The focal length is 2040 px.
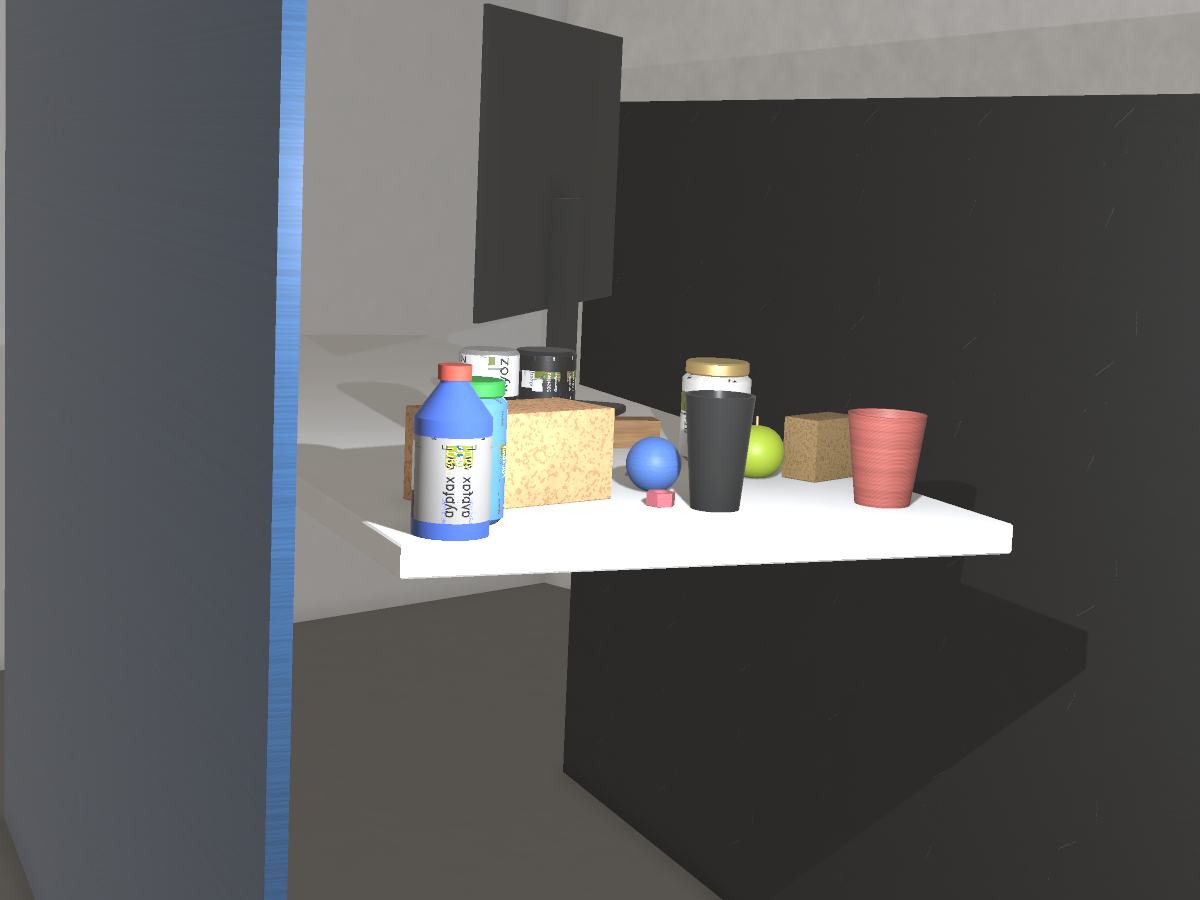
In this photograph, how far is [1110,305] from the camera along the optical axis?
2.34 metres

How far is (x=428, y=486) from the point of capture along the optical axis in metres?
1.78

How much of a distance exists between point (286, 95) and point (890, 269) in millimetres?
1310

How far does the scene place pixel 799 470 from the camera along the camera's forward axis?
2.20 m

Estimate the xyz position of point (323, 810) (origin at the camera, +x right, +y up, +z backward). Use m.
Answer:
(-0.494, -0.644, -3.652)

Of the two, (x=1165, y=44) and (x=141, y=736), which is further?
(x=1165, y=44)

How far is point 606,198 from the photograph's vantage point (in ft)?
9.30

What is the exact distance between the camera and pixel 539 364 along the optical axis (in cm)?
235.1

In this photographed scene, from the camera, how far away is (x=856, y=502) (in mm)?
2067

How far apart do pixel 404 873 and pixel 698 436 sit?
5.277 ft

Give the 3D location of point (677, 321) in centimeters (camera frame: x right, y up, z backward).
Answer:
(13.0, 21.5, -342.4)

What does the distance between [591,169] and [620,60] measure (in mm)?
196

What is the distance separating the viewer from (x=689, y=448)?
198.7 centimetres

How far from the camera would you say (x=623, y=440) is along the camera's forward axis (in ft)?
7.82

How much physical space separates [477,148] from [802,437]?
3213 millimetres

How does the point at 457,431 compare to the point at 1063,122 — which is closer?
the point at 457,431

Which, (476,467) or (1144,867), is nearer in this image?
(476,467)

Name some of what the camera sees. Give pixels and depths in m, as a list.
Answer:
- ball [653, 464]: 2.054 m
